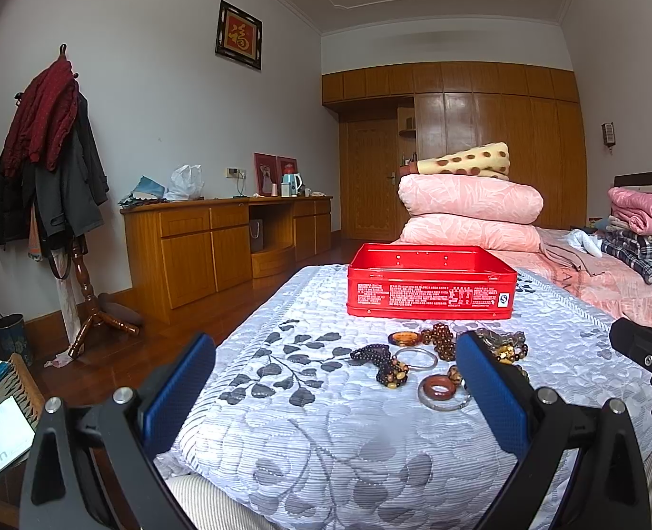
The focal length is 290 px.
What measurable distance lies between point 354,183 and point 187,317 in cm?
346.1

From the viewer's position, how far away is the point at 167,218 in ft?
4.740

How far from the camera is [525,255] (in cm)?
100.5

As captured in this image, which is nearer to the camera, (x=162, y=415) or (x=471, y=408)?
(x=162, y=415)

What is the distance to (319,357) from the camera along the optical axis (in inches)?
11.88

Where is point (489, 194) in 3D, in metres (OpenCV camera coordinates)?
(0.672, -0.286, 1.049)

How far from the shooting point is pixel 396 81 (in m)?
3.274

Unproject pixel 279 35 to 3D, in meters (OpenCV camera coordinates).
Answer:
(-0.597, -2.741, 2.696)

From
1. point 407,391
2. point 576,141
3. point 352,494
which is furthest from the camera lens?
point 576,141

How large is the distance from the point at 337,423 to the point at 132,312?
5.349 ft

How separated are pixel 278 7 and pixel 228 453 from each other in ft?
13.404

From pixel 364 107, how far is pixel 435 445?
446.5 cm

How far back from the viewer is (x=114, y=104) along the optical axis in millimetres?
1313

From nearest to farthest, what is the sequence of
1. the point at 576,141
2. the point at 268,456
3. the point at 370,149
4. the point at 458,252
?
the point at 268,456 < the point at 458,252 < the point at 576,141 < the point at 370,149

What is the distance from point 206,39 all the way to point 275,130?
1.312 metres

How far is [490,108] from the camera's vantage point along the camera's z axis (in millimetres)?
2821

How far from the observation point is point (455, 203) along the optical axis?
111.8cm

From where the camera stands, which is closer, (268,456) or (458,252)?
(268,456)

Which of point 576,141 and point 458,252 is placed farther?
point 576,141

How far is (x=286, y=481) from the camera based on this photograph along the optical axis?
0.157m

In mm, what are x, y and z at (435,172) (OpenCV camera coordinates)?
(485, -407, 1190)

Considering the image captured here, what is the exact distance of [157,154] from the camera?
1.727 meters

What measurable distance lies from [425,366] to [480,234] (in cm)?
101.4
